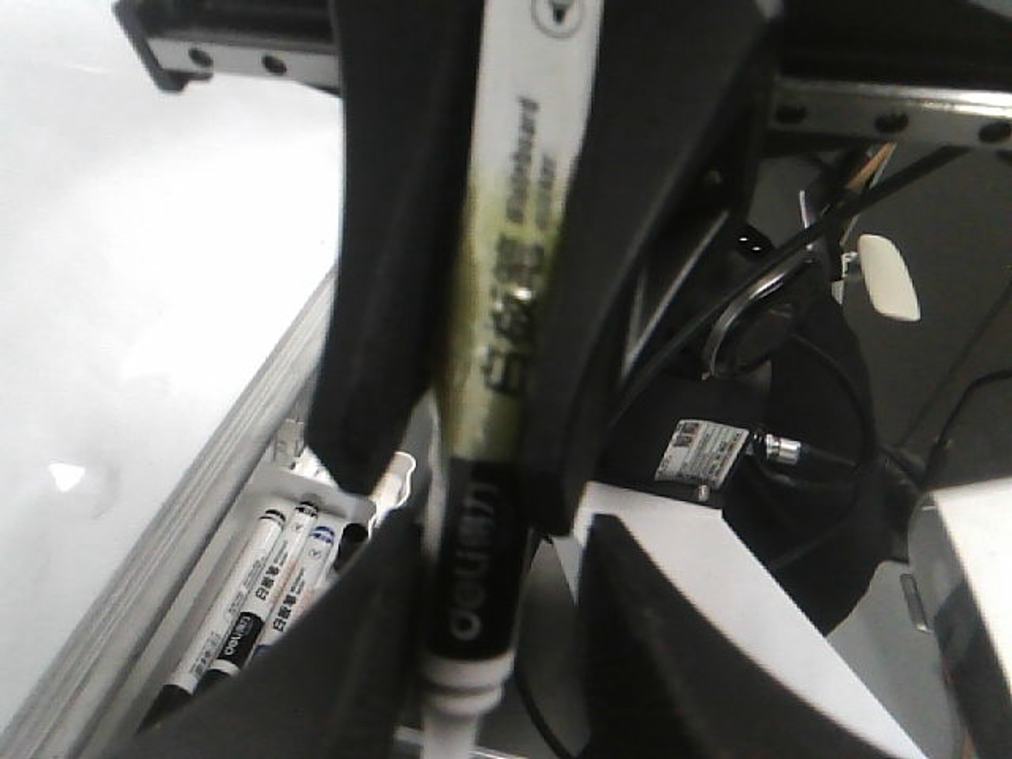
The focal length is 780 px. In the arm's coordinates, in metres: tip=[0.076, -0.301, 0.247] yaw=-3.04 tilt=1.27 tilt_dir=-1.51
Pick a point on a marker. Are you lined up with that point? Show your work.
Marker: pixel (506, 286)
Where the gripper would land if it went straight down: (504, 569)
Offset right in the image ~ -0.008 m
Offset up in the image ~ 0.005 m
Image right, in the arm's axes = (cos(yaw), sin(yaw)) = (cos(-3.04), sin(-3.04)) = (-0.995, -0.101)
Image up, in the arm's axes = (-sin(yaw), cos(yaw)) = (0.101, -0.995)
Move = offset right * image right + offset up * image up = -0.008 * (-0.995, -0.101) + 0.005 * (0.101, -0.995) = (0.008, -0.004) m
New position = tip + move = (0.076, -0.301) + (0.008, -0.004) = (0.084, -0.305) m
Distance to move = sqrt(0.008**2 + (-0.004)**2) = 0.009 m
Lined up (within 0.02 m)? 0.009 < 0.02, so yes
